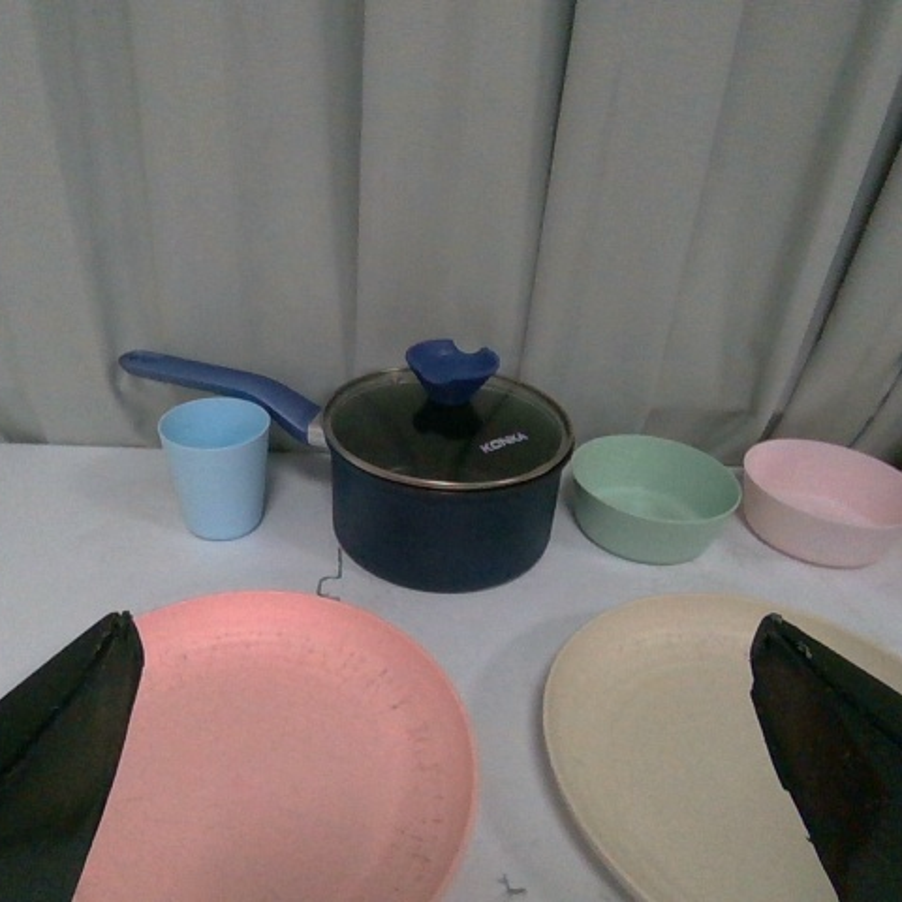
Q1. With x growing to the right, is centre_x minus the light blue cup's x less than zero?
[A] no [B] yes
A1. [A] no

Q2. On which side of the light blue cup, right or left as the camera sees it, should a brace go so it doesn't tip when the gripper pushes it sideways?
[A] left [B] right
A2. [A] left

